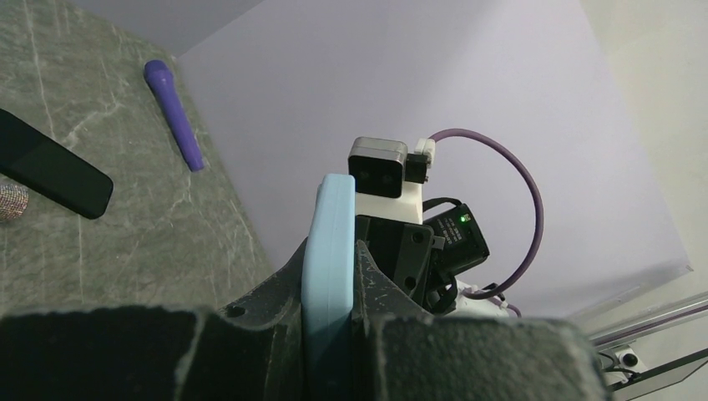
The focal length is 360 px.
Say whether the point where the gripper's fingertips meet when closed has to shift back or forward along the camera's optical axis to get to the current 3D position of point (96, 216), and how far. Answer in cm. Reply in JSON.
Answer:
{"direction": "forward", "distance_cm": 31.7}

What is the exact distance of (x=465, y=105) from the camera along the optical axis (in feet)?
2.655

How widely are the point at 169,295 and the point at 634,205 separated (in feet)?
3.151

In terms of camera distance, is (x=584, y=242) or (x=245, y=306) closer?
(x=245, y=306)

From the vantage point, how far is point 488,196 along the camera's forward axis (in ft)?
2.716

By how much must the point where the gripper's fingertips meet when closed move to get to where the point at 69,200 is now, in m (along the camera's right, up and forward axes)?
(-0.343, 0.021, 0.289)

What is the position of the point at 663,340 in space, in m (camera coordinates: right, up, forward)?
(0.721, -0.319, 0.828)

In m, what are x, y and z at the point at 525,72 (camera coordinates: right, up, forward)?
(0.383, 0.289, 0.793)

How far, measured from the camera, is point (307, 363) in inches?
3.34

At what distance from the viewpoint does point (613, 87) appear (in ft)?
2.577

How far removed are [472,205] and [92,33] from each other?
0.823 m

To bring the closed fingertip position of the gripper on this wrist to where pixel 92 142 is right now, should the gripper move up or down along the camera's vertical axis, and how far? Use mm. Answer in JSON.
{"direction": "up", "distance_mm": 106}

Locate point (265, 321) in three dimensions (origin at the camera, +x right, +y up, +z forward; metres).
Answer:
(-0.017, -0.023, 0.070)

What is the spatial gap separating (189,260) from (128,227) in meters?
0.115

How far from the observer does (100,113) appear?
1.844 feet

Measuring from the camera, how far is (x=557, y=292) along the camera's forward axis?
0.835 meters

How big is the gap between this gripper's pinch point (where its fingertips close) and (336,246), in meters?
0.051

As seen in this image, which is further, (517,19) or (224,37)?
(224,37)

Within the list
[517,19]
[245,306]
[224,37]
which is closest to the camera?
[245,306]

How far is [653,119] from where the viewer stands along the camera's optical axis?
0.801m

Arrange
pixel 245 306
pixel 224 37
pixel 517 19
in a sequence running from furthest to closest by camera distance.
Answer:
pixel 224 37
pixel 517 19
pixel 245 306

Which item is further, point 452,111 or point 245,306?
point 452,111

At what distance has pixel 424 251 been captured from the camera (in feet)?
0.828

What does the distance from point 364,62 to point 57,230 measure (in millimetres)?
656

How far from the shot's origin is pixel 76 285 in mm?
407

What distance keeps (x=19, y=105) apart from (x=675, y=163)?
1.202 m

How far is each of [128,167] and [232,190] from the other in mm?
285
